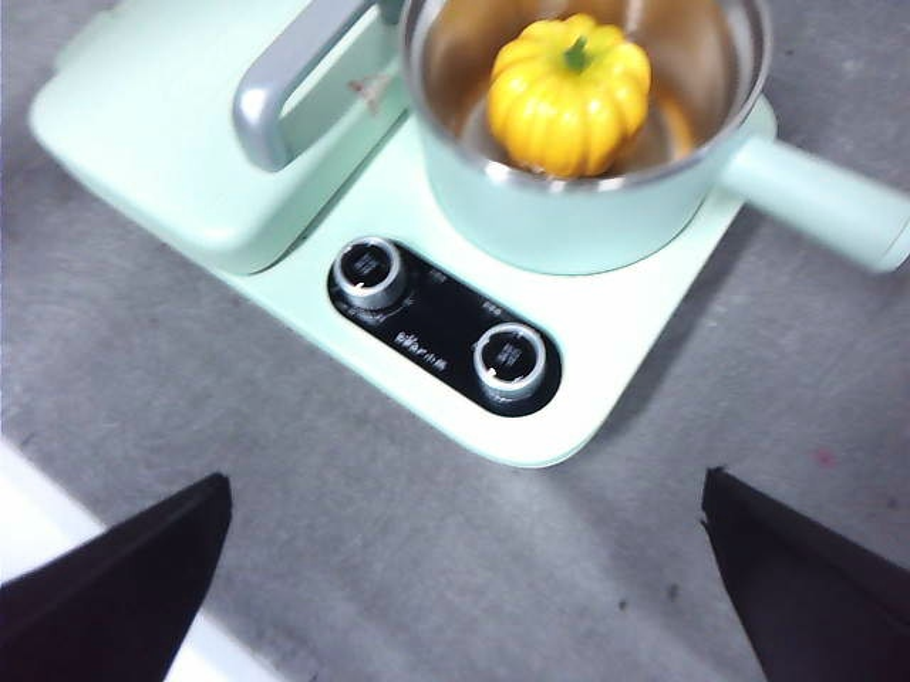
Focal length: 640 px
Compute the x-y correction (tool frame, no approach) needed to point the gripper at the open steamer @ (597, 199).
The in-plane displacement between the gripper axis and the open steamer @ (597, 199) amounts to 5.2 centimeters right and 3.1 centimeters up.
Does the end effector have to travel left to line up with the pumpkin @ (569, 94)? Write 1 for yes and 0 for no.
0
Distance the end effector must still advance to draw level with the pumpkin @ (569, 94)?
The forward offset of the pumpkin @ (569, 94) from the gripper's fingertips along the gripper's pointing direction is 22.2 centimeters.
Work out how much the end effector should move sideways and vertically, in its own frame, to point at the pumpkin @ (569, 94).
The in-plane displacement from the gripper axis to the pumpkin @ (569, 94) amounts to 4.8 centimeters right and 7.0 centimeters up.
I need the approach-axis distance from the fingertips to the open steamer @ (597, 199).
Measured along the approach axis, the fingertips are short of the open steamer @ (597, 199) by 15.8 centimeters.
